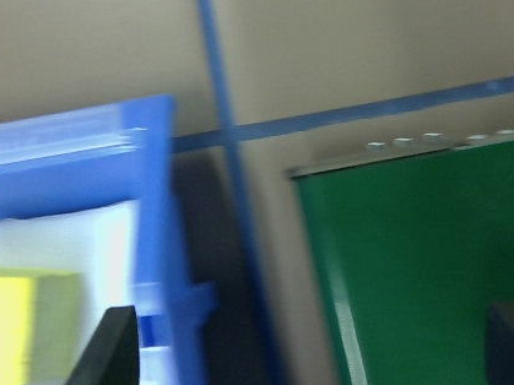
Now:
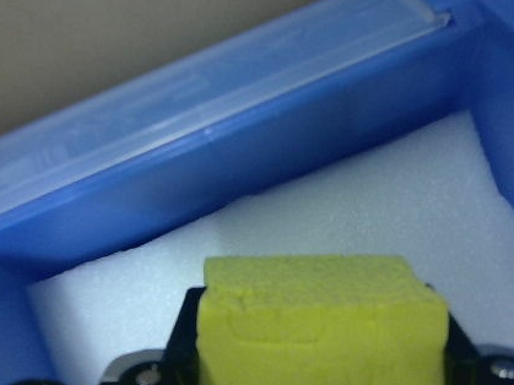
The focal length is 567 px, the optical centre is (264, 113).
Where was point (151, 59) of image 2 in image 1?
out of view
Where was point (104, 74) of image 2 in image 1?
out of view
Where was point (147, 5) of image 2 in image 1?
[3, 80]
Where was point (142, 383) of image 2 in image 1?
on the gripper
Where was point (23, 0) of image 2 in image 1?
out of view
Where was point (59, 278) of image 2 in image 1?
out of view
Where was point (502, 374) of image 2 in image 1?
on the gripper
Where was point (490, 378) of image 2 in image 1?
on the gripper
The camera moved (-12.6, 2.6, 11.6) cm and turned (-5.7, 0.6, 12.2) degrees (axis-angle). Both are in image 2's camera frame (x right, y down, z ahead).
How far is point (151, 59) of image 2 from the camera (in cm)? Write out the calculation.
In image 1: out of view, so can't triangulate
Depth ≈ 24.2 cm
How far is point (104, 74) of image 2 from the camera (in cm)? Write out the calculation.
In image 1: out of view, so can't triangulate
Depth ≈ 24.2 cm
